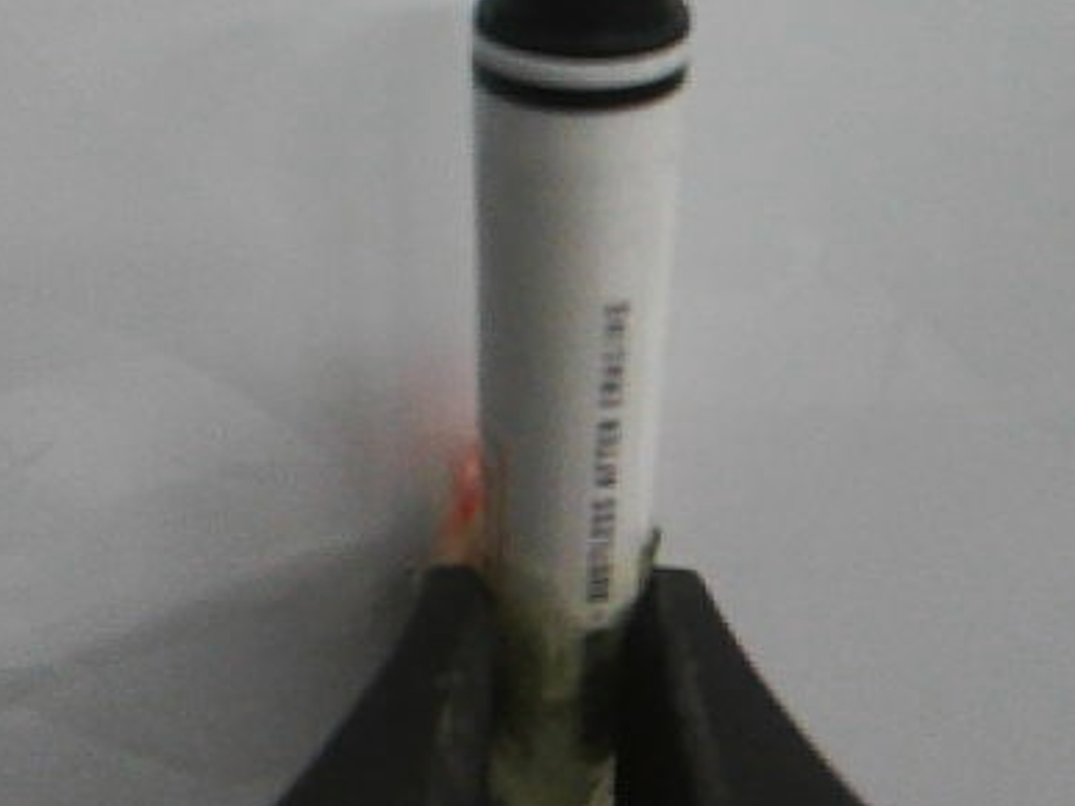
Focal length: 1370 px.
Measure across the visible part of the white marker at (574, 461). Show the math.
Actual span ≈ 1.3 cm
Opposite edges: (484, 461), (654, 461)
Span in pixels = 654 − 484 = 170 px
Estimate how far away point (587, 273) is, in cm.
9.0
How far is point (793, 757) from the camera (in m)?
0.085
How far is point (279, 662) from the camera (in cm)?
15.0
